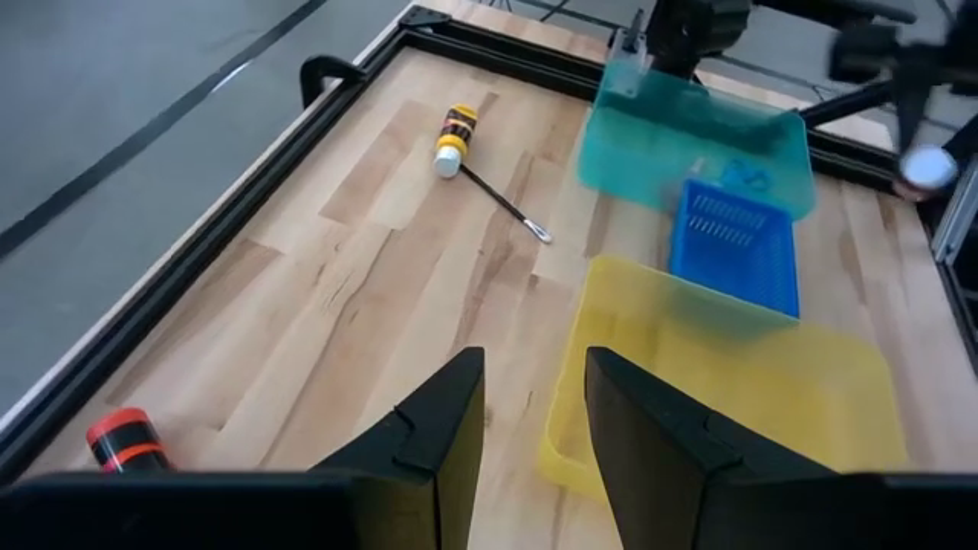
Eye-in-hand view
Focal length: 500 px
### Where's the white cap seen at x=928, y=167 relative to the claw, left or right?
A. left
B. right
B. right

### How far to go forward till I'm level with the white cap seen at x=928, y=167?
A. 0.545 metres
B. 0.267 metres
B. 0.267 metres

